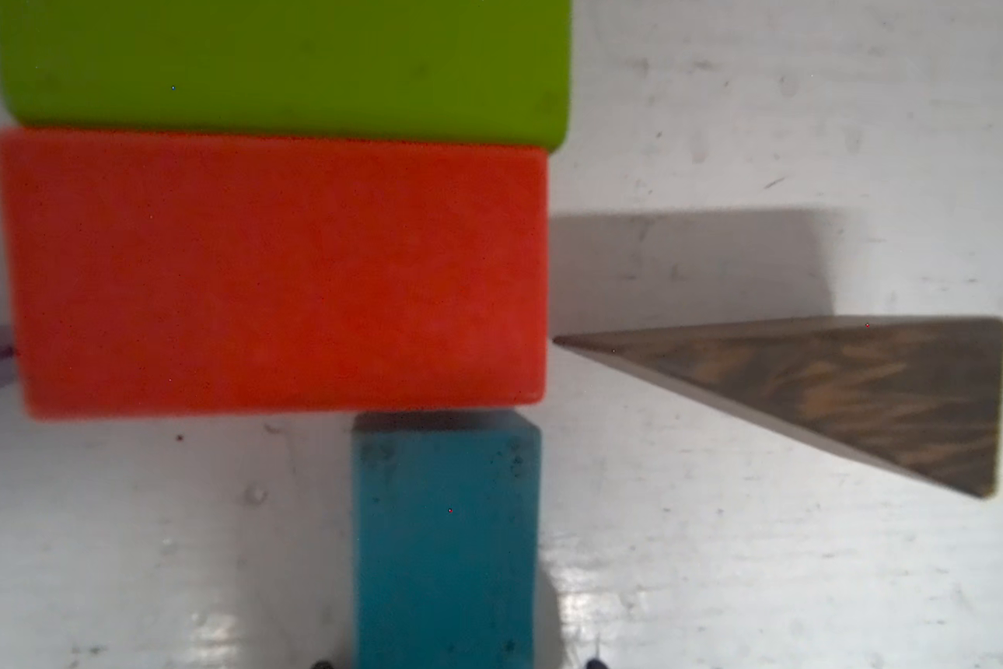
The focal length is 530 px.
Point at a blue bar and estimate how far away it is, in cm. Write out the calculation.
Position in the image: (443, 578)
Edge pixels: (354, 637), (533, 637)
Size in the image = 533 - 354 = 179 px
Real size ≈ 2.7 cm
Distance from the camera = focal length · real size / size in the image = 530 · 2.7 / 179 = 8.0 cm
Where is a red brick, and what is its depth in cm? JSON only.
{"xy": [269, 271], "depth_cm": 5.9}
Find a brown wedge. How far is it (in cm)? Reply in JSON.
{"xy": [843, 393], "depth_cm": 7.2}
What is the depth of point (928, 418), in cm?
7.5
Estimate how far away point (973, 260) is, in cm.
10.4
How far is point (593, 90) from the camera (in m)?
0.089
